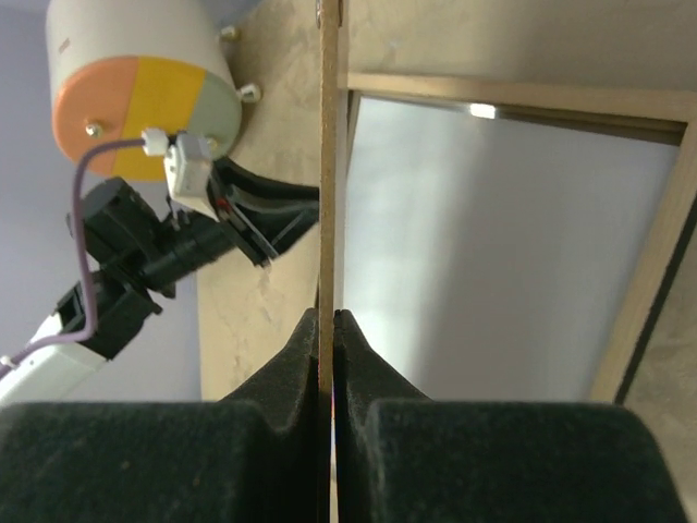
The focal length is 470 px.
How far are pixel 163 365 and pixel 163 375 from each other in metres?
0.020

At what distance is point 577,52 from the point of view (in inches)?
12.42

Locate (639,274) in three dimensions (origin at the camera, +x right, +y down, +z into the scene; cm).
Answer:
(17.7, 0.8, 29.1)

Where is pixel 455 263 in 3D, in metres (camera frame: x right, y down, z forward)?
(0.090, 0.001, 0.405)

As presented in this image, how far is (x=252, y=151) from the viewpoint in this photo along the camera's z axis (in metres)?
0.695

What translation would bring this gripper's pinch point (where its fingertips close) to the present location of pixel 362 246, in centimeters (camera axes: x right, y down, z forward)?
(2.0, -3.3, 35.4)

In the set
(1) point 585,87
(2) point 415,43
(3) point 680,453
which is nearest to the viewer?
(3) point 680,453

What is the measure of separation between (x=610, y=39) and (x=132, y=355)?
88.0cm

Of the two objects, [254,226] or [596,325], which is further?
[254,226]

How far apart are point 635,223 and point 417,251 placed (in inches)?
7.27

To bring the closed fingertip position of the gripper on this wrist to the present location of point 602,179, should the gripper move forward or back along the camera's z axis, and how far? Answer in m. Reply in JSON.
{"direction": "forward", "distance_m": 0.158}

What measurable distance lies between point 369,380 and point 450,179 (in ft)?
1.118

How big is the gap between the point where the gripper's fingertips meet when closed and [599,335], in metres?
0.238

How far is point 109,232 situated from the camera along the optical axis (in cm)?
41.8

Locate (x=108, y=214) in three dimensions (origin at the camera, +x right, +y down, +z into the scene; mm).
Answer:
(-212, -42, 409)

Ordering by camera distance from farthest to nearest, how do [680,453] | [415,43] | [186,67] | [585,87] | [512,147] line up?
1. [186,67]
2. [415,43]
3. [512,147]
4. [585,87]
5. [680,453]

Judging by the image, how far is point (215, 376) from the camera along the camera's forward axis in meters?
0.862

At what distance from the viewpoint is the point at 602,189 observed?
1.007 feet

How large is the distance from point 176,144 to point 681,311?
1.238 ft

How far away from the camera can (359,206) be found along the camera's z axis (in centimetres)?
50.2

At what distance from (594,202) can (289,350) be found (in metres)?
0.275

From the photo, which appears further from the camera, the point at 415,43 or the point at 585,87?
the point at 415,43

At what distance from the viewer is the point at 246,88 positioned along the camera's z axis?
2.129 ft

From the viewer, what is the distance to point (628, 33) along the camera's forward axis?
11.45 inches

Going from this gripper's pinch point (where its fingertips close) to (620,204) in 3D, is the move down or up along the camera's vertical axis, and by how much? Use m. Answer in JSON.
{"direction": "up", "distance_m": 0.053}

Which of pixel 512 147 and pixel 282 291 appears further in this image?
pixel 282 291

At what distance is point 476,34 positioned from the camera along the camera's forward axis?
1.241 ft
